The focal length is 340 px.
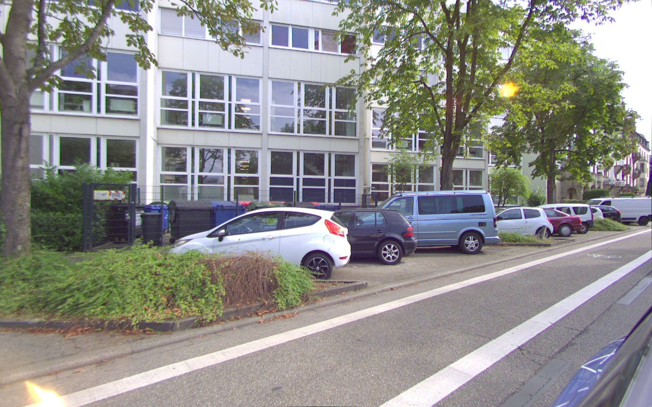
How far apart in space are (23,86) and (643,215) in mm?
37610

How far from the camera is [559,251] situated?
10859mm

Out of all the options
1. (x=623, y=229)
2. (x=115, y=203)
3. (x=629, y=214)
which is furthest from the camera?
(x=629, y=214)

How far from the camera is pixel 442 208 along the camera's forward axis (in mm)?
10608

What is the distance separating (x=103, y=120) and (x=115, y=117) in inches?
19.9

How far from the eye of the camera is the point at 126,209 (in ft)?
32.5

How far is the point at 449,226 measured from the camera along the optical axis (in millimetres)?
10573

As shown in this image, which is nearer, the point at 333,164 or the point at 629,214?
the point at 333,164

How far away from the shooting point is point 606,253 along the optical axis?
34.4 feet

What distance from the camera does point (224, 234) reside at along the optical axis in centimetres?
668

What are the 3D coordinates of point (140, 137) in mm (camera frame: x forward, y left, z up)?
(15092, 8102, 2685)

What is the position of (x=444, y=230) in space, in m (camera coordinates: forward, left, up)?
(10.59, -3.86, -0.94)

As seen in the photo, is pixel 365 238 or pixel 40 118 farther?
pixel 40 118

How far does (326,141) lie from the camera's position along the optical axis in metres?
18.8

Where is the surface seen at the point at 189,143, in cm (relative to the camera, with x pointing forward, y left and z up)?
(1716, 671, 277)

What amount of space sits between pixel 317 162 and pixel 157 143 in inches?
402

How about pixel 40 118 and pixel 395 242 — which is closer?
pixel 395 242

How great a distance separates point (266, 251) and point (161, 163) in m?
13.1

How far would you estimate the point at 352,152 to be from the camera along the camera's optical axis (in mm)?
19222

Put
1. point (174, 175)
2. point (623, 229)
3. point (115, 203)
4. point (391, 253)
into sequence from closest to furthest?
point (391, 253) < point (115, 203) < point (174, 175) < point (623, 229)

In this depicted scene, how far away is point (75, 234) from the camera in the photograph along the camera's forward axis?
9196mm

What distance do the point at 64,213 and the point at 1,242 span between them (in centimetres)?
479

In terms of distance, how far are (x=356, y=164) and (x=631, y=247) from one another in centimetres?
1218
